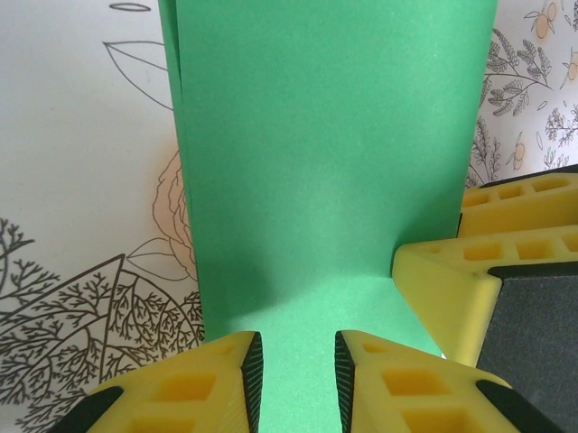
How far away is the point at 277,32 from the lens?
8.3 centimetres

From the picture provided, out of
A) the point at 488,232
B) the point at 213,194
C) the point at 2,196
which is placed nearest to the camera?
the point at 2,196

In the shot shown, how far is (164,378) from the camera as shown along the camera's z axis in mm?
68

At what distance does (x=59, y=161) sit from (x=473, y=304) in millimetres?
102

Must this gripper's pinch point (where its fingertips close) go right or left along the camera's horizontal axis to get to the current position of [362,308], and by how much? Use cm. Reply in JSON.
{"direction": "right", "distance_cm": 2.3}

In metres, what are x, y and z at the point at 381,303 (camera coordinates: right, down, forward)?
(0.032, 0.031, 0.126)

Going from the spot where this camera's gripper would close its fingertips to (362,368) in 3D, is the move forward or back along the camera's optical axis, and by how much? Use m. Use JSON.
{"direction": "back", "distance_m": 0.025}

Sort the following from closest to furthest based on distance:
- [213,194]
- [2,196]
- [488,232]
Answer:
[2,196] → [213,194] → [488,232]

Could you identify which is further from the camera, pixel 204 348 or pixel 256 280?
pixel 256 280

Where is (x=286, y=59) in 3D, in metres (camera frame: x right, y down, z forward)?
(-0.001, -0.039, 0.086)

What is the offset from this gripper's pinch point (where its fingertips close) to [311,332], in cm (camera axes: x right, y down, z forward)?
(0.4, 0.3, 2.1)

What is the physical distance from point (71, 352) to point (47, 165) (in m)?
0.04

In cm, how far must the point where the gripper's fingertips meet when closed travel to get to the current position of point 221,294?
2.5

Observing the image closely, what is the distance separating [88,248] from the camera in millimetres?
77

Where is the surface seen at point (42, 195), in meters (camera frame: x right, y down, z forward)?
(-0.051, -0.004, 0.071)

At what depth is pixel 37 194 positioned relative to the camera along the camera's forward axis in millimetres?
70

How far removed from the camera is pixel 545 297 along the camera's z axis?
0.272 ft

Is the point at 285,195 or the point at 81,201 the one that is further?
the point at 285,195

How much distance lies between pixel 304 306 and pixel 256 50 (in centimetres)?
7.4

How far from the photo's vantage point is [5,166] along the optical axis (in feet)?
0.22

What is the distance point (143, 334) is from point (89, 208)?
0.03m

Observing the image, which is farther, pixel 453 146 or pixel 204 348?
pixel 453 146

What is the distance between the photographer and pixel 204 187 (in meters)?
0.09

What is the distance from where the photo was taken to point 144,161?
8.0 cm

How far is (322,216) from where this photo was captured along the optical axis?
104 millimetres

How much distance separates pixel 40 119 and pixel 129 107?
0.02 meters

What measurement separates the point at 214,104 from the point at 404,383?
75 mm
